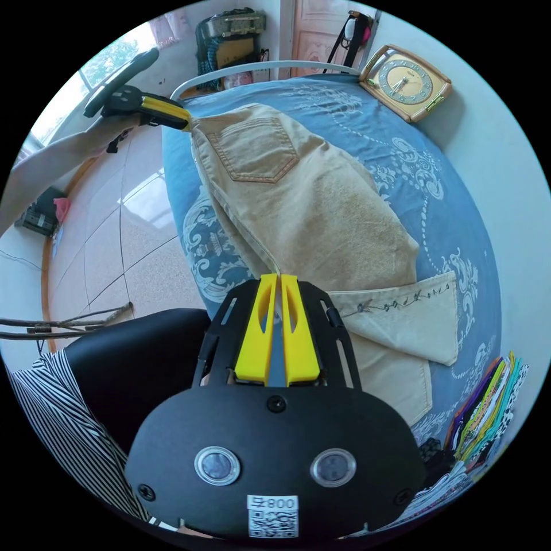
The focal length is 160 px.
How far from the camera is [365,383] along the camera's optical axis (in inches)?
8.36

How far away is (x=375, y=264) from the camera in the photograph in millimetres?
208

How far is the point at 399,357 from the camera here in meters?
0.22

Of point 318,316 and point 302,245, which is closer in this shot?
point 318,316

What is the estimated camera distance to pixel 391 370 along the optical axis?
215 millimetres

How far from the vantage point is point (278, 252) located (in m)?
0.21

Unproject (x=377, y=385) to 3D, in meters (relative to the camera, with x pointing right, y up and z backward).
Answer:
(0.176, -0.184, -0.212)

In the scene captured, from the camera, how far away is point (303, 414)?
0.04 meters

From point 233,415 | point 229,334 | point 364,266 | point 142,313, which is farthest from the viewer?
point 142,313

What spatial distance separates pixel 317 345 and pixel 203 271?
221 millimetres

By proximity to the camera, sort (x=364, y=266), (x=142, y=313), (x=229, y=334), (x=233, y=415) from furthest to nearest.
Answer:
(x=142, y=313) > (x=364, y=266) > (x=229, y=334) > (x=233, y=415)

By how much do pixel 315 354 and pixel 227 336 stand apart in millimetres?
42

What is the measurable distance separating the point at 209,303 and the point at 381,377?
32.0 centimetres

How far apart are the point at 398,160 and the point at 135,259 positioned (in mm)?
1388

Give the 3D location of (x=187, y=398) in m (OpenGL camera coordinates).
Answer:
(-0.031, -0.042, -0.043)

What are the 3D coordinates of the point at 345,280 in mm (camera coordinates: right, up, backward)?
(96, 0, -212)

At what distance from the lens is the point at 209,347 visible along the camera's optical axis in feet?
0.22

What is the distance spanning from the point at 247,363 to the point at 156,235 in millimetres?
1155

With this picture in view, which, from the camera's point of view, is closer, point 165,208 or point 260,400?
point 260,400

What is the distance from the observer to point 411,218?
24.4 cm

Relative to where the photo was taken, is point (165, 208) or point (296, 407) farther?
point (165, 208)

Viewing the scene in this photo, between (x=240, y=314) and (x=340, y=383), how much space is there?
59 mm

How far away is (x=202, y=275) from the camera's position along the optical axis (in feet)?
0.79
